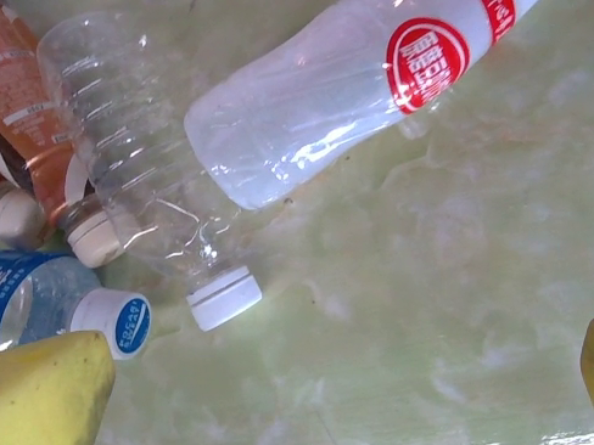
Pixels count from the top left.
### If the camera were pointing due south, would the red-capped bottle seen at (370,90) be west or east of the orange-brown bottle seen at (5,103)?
West

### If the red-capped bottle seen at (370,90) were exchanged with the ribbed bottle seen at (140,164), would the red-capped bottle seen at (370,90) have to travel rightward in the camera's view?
No

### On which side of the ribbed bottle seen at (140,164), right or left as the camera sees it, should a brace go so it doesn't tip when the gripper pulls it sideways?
Right

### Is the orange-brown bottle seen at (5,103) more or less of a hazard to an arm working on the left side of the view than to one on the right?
More

